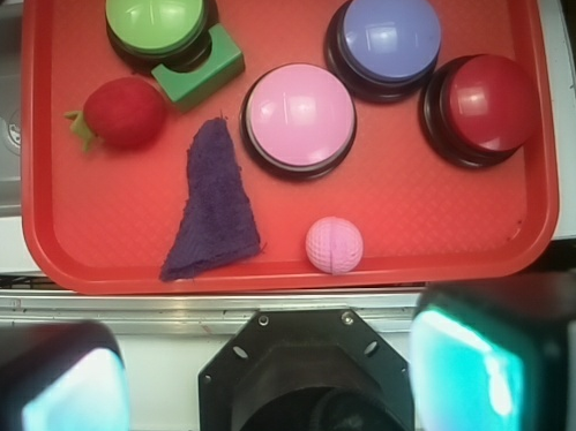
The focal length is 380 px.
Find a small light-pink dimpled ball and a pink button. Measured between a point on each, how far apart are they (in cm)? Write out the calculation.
Small light-pink dimpled ball: pixel (333, 243), depth ≈ 25.9 cm
Pink button: pixel (299, 116), depth ≈ 25.7 cm
Difference across the image ≈ 8.9 cm
Depth difference = 25.9 − 25.7 = 0.2 cm
Straight-line distance = √(difference across the image² + depth difference²) = √(8.9² + 0.2²) = 8.9 cm
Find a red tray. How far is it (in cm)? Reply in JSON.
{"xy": [440, 214], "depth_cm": 28.8}
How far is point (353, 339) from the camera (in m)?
0.262
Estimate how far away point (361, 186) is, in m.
0.288
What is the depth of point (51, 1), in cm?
29.3
